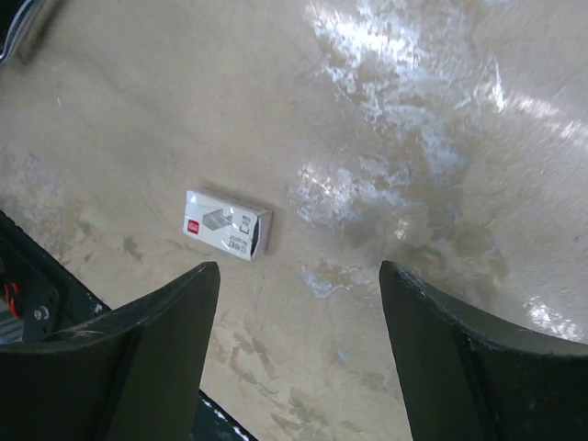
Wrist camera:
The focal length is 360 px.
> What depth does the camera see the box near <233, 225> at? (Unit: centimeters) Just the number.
21.9
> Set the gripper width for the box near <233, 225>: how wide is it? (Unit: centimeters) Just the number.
3.2
